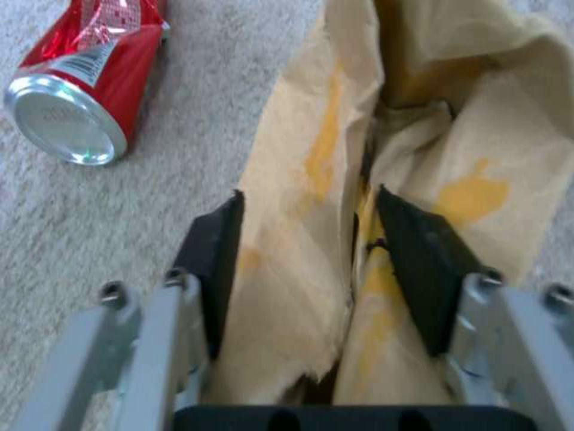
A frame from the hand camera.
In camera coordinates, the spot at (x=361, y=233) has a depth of 122 mm.
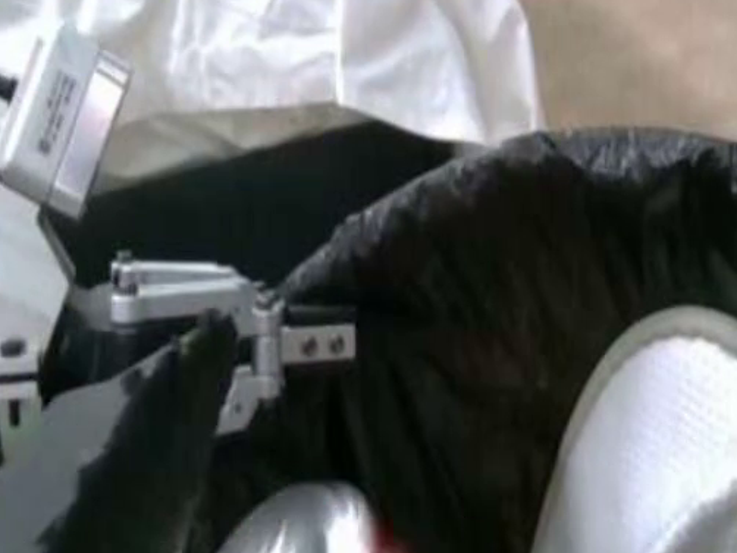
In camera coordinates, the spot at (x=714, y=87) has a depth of 1336 mm.
